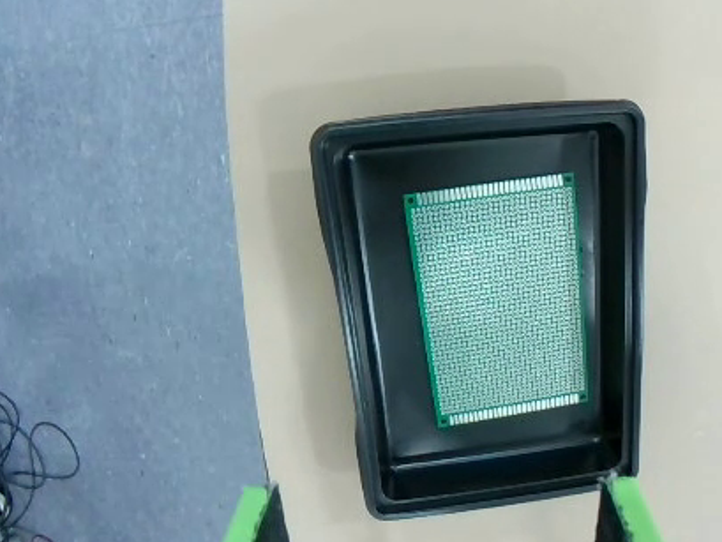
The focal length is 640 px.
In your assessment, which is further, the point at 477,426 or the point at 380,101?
the point at 477,426

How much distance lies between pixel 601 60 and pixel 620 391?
0.512 ft

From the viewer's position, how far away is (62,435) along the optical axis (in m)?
1.30

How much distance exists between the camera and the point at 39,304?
122.0 cm

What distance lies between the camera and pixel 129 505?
135.7cm

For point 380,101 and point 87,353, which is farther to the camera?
point 87,353

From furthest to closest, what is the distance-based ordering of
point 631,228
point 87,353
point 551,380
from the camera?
1. point 87,353
2. point 551,380
3. point 631,228

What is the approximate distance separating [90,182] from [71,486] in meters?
0.71

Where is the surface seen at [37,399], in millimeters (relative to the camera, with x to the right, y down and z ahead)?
(-731, 274, 1280)

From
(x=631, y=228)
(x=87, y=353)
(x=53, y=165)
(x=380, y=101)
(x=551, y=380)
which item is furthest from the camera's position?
(x=87, y=353)

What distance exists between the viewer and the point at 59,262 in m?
1.20

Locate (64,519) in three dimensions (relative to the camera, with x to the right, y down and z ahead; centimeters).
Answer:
(-75.0, 59.5, 137.3)

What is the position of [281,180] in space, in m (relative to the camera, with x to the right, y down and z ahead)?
(-0.036, -0.041, 0.285)

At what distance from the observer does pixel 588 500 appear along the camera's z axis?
32.8 cm

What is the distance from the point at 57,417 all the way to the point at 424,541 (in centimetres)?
121.0

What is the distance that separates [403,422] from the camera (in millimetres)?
313

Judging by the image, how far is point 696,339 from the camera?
302 mm

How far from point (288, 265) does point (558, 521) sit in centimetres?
20.9

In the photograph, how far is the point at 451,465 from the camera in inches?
12.27

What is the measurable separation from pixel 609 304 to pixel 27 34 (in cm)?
122.0

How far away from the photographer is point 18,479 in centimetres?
133.9

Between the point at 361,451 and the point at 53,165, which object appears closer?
the point at 361,451

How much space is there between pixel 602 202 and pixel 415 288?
0.313 ft
